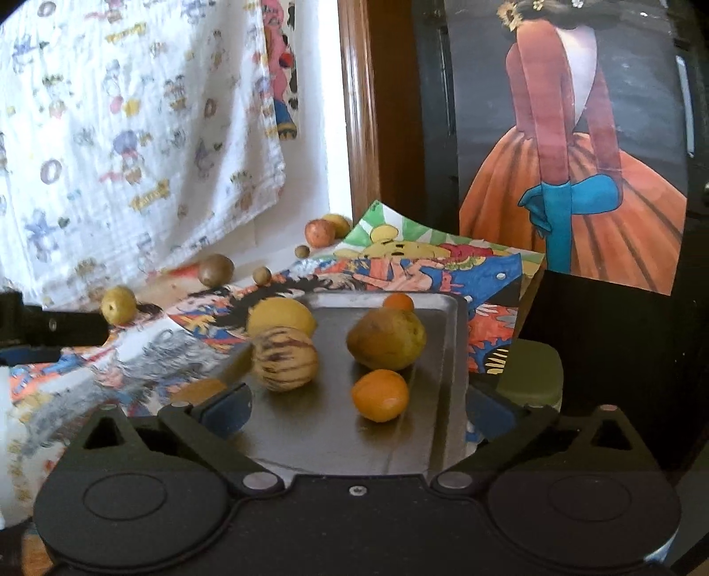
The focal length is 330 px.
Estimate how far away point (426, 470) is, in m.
0.17
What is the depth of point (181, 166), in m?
0.43
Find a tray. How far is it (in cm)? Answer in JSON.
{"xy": [311, 429], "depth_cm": 21.5}
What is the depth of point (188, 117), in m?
0.41
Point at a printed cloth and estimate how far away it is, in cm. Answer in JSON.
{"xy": [138, 133], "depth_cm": 35.8}
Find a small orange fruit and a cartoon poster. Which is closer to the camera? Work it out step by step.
Small orange fruit: pixel (380, 395), depth ≈ 20.6 cm
Cartoon poster: pixel (570, 83), depth ≈ 50.4 cm
Compare the depths: 20.6 < 50.4
Closer: small orange fruit
